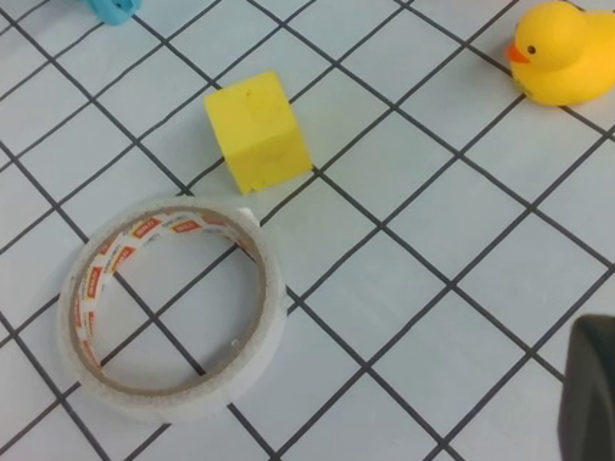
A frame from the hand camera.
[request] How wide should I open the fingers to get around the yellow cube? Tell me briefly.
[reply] Measured across, the yellow cube comes to 3 cm.
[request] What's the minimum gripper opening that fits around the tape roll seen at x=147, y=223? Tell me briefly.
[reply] To fit around the tape roll seen at x=147, y=223, the fingers should spread 9 cm.
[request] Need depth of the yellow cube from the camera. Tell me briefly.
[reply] The yellow cube is at a depth of 37 cm.
